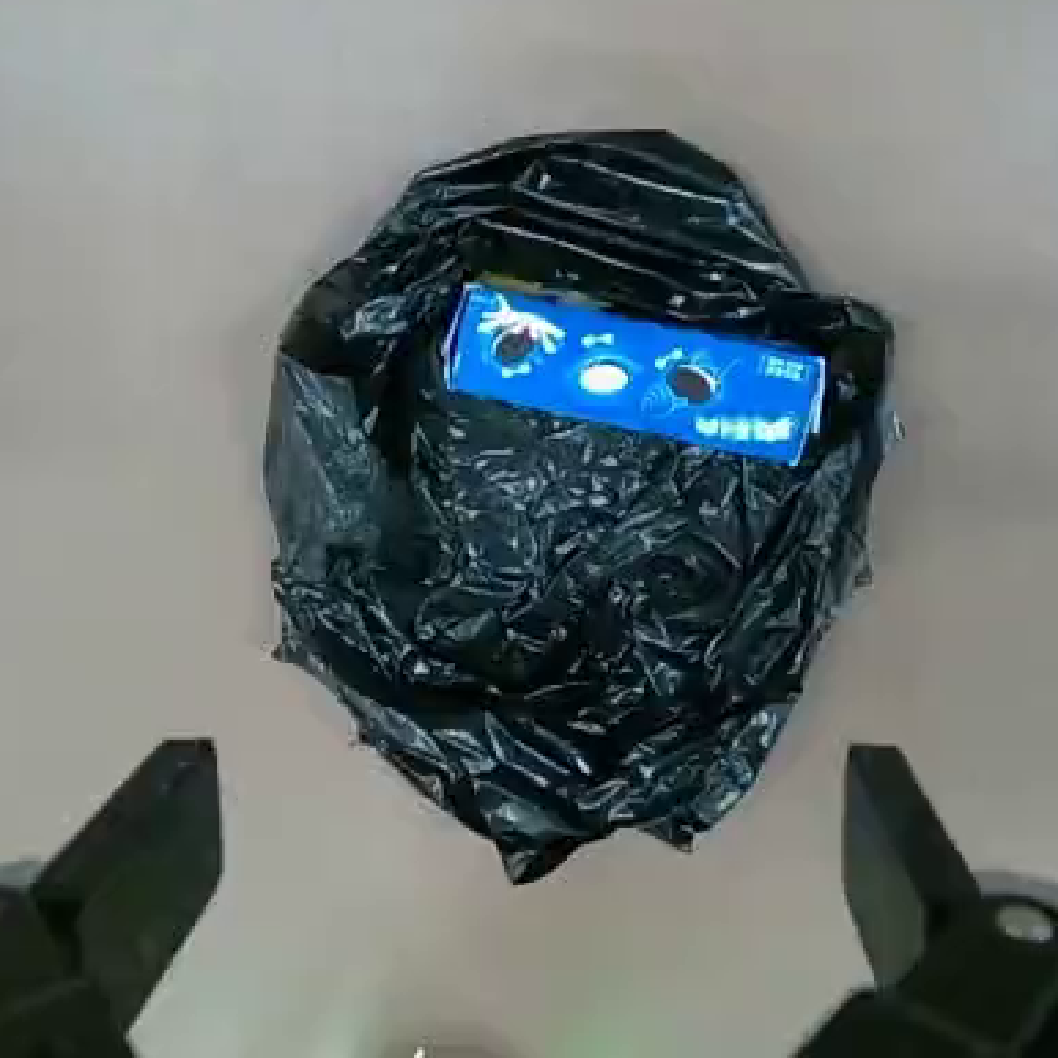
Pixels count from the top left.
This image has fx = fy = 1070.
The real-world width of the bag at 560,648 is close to 32.3 centimeters.
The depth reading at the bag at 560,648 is 60.0 centimeters.
